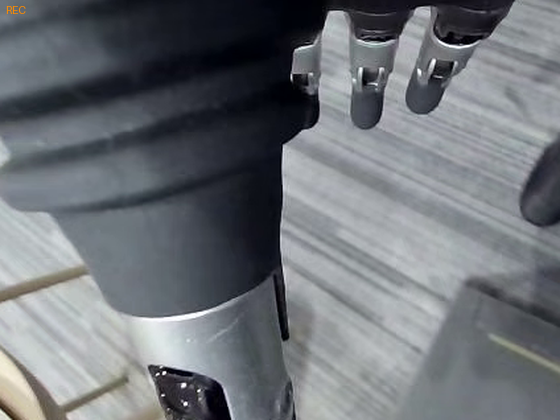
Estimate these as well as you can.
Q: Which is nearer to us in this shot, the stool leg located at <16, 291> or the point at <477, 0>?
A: The point at <477, 0>
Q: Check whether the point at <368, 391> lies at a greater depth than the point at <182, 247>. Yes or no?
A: Yes
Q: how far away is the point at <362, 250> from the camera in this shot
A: 64.0 cm
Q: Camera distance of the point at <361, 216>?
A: 63.1 cm
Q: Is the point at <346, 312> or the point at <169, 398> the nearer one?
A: The point at <169, 398>
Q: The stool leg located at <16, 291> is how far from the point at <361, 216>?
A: 55.9 cm
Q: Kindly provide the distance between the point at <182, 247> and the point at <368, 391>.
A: 70.3 cm
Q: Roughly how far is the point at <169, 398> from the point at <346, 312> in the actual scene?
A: 62.3 cm
